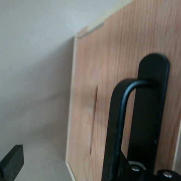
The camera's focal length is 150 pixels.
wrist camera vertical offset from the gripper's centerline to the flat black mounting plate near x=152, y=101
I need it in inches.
up: 1.9 in
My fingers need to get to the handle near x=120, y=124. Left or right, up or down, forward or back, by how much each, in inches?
right: 1.8 in, up: 1.4 in, back: 1.8 in
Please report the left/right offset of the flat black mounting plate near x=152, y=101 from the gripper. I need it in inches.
right: 3.1 in
